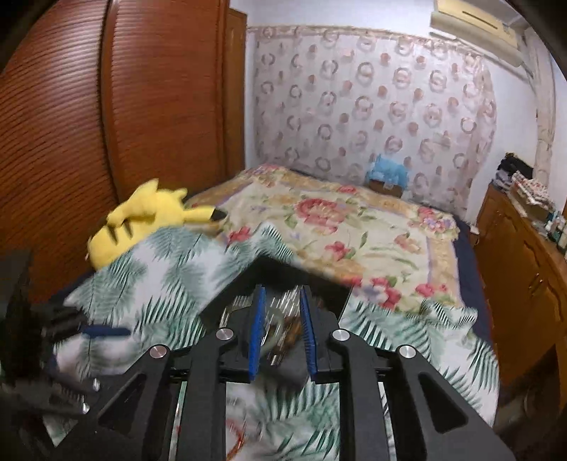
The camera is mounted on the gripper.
In this image, the depth of the surface at 200,364 is roughly 60mm.
The nearer to the camera, of the surface at 254,364 and the surface at 293,54, is the surface at 254,364.
The nearer to the camera, of the surface at 274,173 and the surface at 204,170, is the surface at 204,170.
The estimated depth of the surface at 370,256 from the camera is 796mm.
The depth of the surface at 334,208 is 1107mm.
